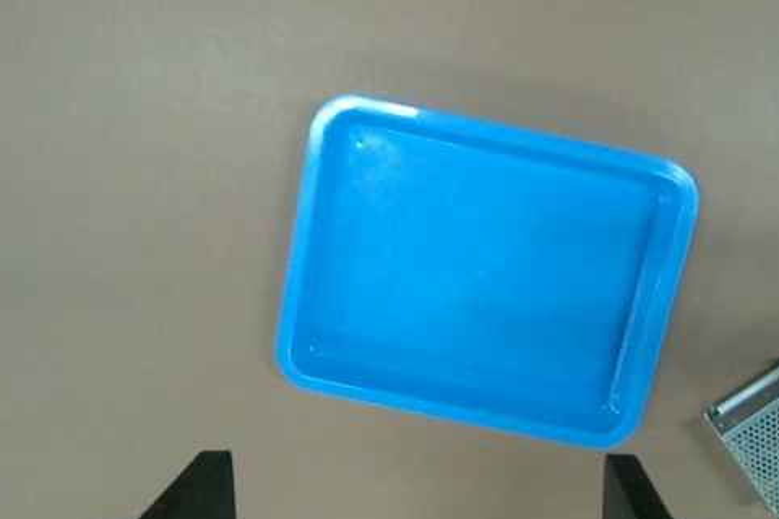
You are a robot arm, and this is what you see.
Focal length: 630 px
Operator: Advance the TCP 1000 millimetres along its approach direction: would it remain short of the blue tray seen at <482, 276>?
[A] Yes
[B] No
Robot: [B]
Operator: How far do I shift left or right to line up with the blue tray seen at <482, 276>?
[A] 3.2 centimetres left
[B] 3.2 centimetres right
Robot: [B]
